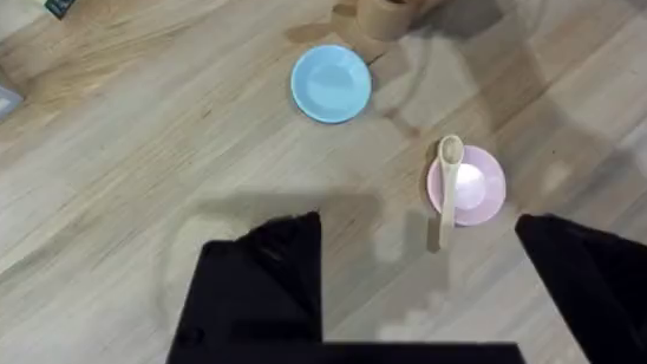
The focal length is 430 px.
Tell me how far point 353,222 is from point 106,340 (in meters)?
0.25

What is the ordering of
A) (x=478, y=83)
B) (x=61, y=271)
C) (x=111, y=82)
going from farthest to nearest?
(x=478, y=83) → (x=111, y=82) → (x=61, y=271)

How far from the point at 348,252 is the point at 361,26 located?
231 millimetres

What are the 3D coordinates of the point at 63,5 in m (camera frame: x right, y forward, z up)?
(-0.248, 0.413, 0.168)

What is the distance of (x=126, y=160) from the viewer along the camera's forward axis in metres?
0.41

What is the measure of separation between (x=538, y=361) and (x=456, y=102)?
26.8cm

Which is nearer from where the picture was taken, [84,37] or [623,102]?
[84,37]

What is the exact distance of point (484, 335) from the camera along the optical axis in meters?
0.41

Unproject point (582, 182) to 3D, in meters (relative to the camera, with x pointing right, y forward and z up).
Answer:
(0.268, 0.446, -0.001)

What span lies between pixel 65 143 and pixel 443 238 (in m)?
0.37

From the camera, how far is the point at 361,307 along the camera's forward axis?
1.334 feet

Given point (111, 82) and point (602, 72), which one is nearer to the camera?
point (111, 82)

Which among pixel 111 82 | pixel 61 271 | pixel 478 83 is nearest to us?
pixel 61 271

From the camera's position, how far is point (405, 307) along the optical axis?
0.41 m

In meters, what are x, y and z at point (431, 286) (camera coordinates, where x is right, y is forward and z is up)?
(0.105, 0.416, -0.102)

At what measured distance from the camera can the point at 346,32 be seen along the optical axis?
0.45 metres

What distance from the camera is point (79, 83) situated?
41.4cm

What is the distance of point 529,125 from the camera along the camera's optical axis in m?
0.45

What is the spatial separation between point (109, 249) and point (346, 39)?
30.8 centimetres

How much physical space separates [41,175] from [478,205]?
0.42 m

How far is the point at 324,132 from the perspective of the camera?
16.86 inches

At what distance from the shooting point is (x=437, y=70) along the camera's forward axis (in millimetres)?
449
